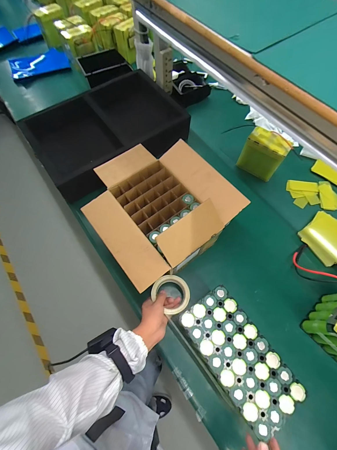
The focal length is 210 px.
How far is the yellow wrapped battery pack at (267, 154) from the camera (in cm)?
77.4
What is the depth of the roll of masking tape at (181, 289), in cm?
56.5
